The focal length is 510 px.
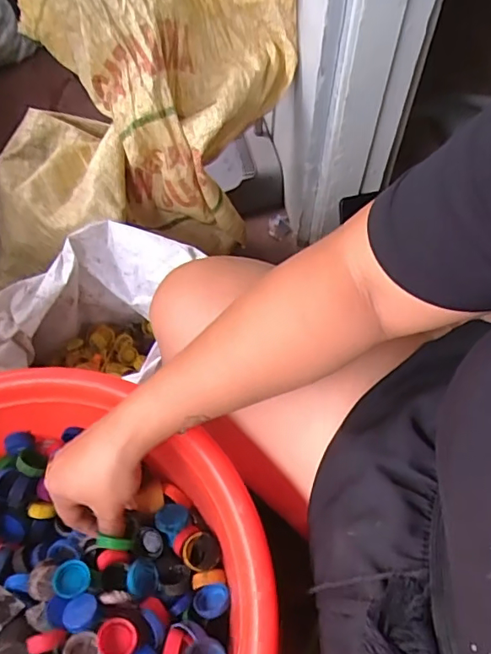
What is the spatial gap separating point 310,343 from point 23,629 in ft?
1.134

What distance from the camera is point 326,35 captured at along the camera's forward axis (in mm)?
676

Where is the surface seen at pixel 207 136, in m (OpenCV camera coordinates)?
(-0.049, -0.244, 0.686)

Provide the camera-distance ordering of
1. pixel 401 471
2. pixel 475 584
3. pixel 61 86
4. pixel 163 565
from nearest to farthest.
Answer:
1. pixel 475 584
2. pixel 401 471
3. pixel 163 565
4. pixel 61 86

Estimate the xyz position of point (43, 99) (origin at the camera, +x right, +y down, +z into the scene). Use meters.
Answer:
(-0.527, -0.586, 1.371)

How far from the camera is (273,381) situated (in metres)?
0.357

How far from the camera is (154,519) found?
473 mm

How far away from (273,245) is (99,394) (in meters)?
0.671

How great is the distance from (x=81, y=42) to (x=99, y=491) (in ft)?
1.950

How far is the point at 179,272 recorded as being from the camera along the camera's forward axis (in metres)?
0.504

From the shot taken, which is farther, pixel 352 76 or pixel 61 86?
pixel 61 86

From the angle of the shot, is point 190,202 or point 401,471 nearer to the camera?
point 401,471

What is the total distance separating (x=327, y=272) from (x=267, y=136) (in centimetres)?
80.6

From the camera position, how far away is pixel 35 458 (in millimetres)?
483

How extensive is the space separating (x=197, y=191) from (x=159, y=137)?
0.295 ft

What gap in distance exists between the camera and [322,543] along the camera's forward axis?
36.1cm

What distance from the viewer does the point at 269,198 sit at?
1025 mm

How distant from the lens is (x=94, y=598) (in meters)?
0.415

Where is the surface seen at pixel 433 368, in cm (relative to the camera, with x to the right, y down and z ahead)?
(14.5, 3.3, 40.1)

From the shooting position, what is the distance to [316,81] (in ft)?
2.422

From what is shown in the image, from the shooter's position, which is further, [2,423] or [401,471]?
[2,423]

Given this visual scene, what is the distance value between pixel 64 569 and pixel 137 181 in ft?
1.834

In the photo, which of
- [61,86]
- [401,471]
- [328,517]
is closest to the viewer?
[401,471]
